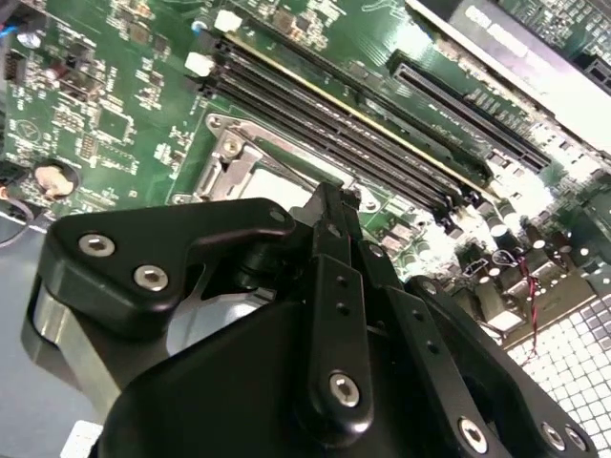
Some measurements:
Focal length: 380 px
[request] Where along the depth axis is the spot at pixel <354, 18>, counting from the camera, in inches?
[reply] The depth is 6.0 in.
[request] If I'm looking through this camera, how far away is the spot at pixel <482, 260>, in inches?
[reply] 8.5 in from the camera.
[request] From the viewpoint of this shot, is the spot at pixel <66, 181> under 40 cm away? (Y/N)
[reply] Y.
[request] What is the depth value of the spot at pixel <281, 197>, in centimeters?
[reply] It's 20.3 cm away.
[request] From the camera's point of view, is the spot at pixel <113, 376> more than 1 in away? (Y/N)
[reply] Y.
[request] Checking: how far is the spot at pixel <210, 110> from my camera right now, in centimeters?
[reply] The depth is 18.3 cm.
